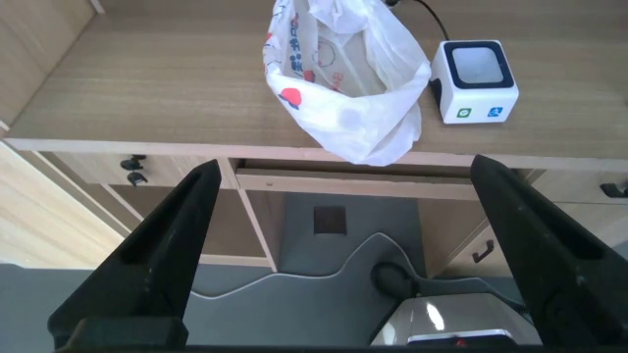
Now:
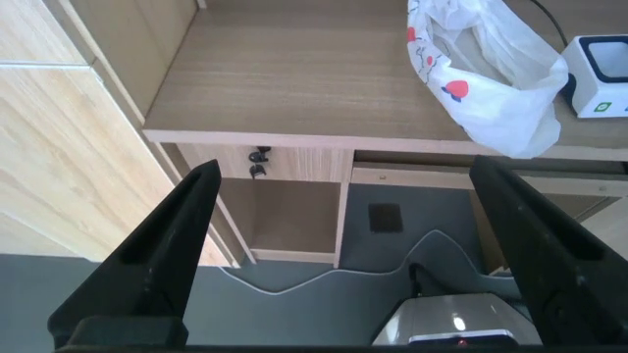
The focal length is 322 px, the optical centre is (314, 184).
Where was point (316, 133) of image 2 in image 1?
[176, 141]
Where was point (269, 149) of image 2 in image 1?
[144, 157]
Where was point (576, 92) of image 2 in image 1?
[442, 98]
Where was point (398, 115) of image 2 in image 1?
[265, 121]
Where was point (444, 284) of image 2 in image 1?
[382, 288]
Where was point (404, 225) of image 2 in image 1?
[348, 228]
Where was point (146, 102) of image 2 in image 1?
[14, 110]
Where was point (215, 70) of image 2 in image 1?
[95, 77]
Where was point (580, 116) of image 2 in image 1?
[445, 121]
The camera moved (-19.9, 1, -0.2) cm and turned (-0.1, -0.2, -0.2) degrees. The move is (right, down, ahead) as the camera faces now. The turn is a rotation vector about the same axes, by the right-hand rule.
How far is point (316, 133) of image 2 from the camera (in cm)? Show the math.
In image 1: (176, 141)
Lens distortion: small
With the camera's turn undone = (176, 141) rotated by (0.1, 0.2, 0.2) degrees = (177, 140)
Disparity in x = 177 - 316 = -139 px
Pixels from centre = 177 - 314 = -137 px
Depth = (focal length * move right - pixels from centre * move ahead) / disparity = (322 * (-19.9) - (-137) * (-0.2)) / (-139) = (-6407.8 - 27.4) / (-139) = -6435.2 / (-139) = 46.3 cm
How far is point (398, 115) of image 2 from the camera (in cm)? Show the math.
In image 1: (265, 121)
Lens distortion: small
With the camera's turn undone = (265, 121) rotated by (0.1, 0.2, 0.2) degrees = (266, 120)
Disparity in x = 266 - 398 = -132 px
Pixels from centre = 266 - 314 = -48 px
Depth = (focal length * move right - pixels from centre * move ahead) / disparity = (322 * (-19.9) - (-48) * (-0.2)) / (-132) = (-6407.8 - 9.6) / (-132) = -6417.4 / (-132) = 48.6 cm
